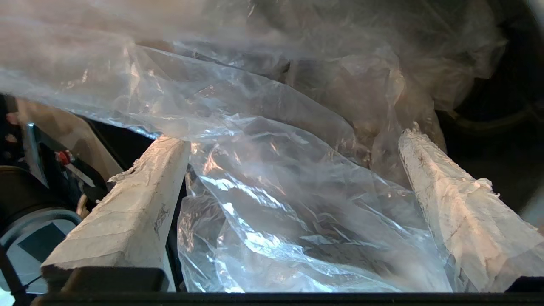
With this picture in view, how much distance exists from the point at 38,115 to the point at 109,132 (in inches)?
8.48

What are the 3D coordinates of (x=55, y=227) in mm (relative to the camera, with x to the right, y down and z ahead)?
(-360, 120, 449)

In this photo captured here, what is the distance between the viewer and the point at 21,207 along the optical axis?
17.10 inches

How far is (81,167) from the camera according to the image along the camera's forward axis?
19.91 inches

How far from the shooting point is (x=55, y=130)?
1.592 ft

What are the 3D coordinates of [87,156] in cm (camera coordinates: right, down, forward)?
(-30.7, 0.3, 45.1)

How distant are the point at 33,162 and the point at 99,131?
373 millimetres

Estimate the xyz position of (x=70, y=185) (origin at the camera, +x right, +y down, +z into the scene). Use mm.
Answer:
(-503, 77, 674)

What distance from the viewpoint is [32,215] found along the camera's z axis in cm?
42.5

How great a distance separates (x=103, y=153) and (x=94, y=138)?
25 mm

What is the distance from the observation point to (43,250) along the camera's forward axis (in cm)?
43.8

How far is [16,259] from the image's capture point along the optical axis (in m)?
0.413

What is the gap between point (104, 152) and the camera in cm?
40.9

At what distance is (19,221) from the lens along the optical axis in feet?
1.357

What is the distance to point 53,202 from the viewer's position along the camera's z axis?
46.3 cm
